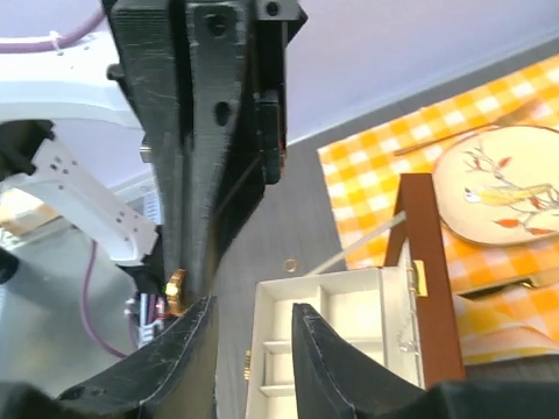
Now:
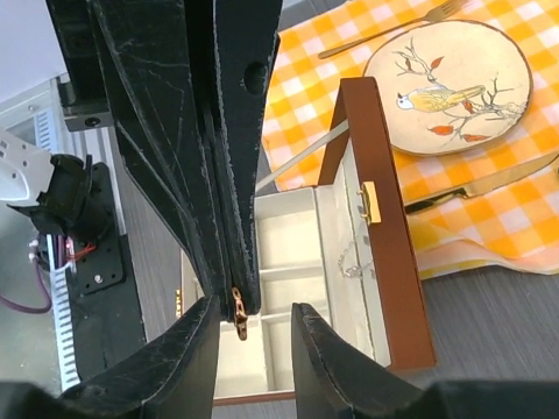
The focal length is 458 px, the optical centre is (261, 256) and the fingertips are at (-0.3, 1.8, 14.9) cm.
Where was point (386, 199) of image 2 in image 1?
[433, 276]
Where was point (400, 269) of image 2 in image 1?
[441, 336]
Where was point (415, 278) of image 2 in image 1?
[455, 348]
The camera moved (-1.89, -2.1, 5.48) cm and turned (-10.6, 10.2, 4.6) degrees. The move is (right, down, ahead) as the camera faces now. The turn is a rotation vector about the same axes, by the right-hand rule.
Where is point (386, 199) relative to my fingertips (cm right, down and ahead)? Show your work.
Match in image 1: (433, 276)
Lens distortion: small
Corrected for the turn = (433, 276) rotated by (10.6, -10.2, -4.6) degrees = (344, 182)
Disparity in x = 344 - 386 = -42 px
Pixels from centre = 344 - 261 = 83 px
Depth = (focal length * move right - pixels from centre * move ahead) / disparity = (458 * (-1.89) - 83 * 5.48) / (-42) = (-865.62 - 454.84) / (-42) = -1320.46 / (-42) = 31.4 cm
Right of the camera = (x - centre x) * depth / focal length = (386 - 261) * 31.4 / 458 = 8.6 cm
Down from the camera = (y - centre y) * depth / focal length = (199 - 256) * 31.4 / 458 = -3.9 cm
From the fingertips = (right, down, depth) - fingertips = (8.6, -3.9, 31.4) - (-0.3, 1.8, 14.9) = (8.9, -5.7, 16.5) cm
Is that point where the fingertips would close? no
